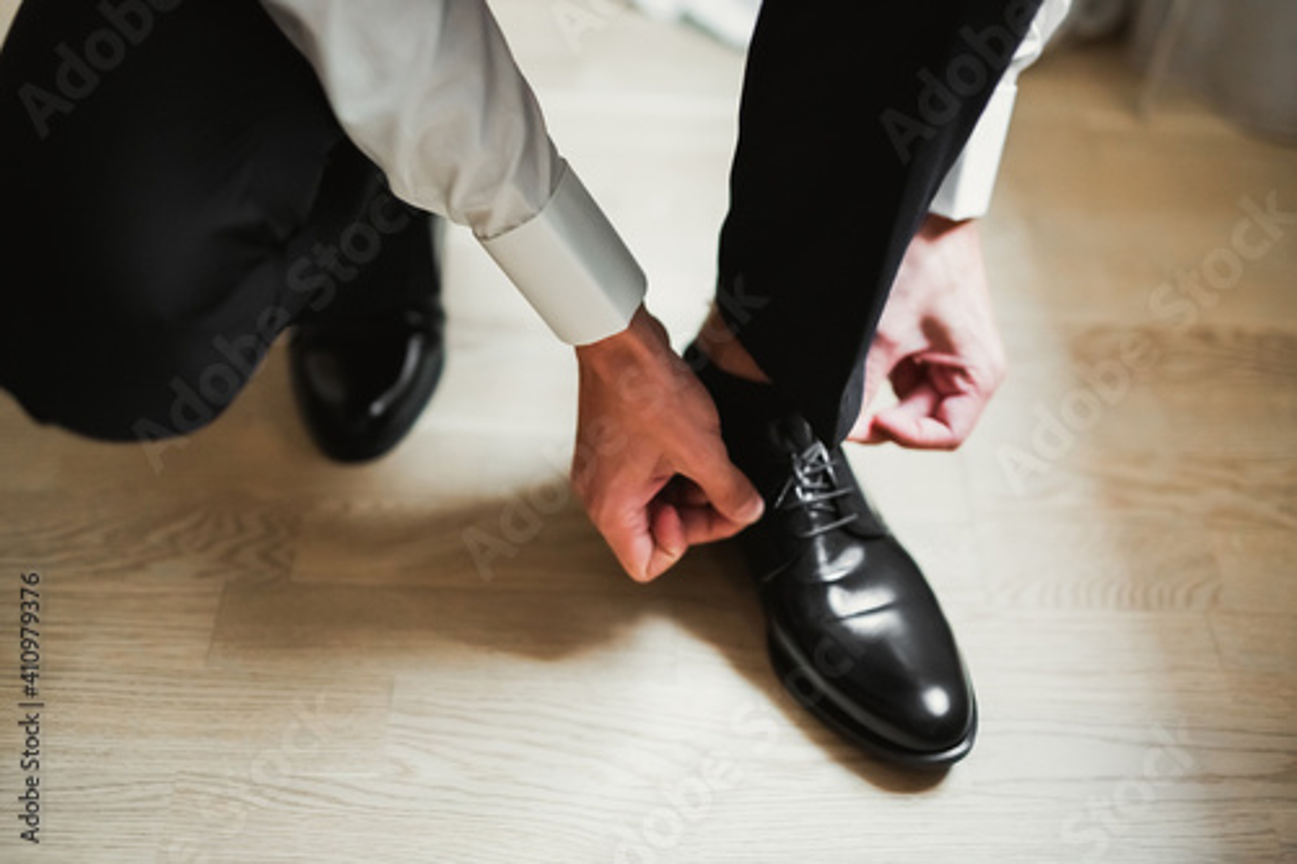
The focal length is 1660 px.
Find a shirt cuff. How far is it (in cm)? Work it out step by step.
Pixel: (571, 265)
Endpoints: (538, 214), (616, 330)
Size in pixels = √((616 − 538)² + (330 − 214)²) = 140 px
Physical size ≈ 6.9 cm
Distance = focal length × physical size / size in pixels = 1660 × 6.9 / 140 = 81.8 cm
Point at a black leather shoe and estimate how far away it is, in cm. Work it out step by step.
Pixel: (844, 595)
Endpoints: (693, 356), (932, 761)
Size in pixels = √((932 − 693)² + (761 − 356)²) = 470 px
Physical size ≈ 26.2 cm
Distance = focal length × physical size / size in pixels = 1660 × 26.2 / 470 = 92.5 cm
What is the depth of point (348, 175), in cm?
87.9
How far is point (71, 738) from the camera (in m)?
0.910
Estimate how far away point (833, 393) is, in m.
0.837
